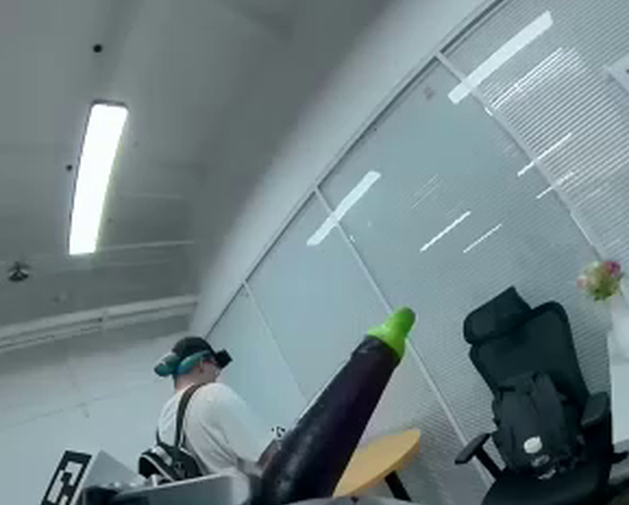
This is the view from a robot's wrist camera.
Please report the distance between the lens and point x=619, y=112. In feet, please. 3.6 ft
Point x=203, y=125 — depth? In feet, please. 10.1 ft
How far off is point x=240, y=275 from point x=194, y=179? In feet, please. 4.0 ft
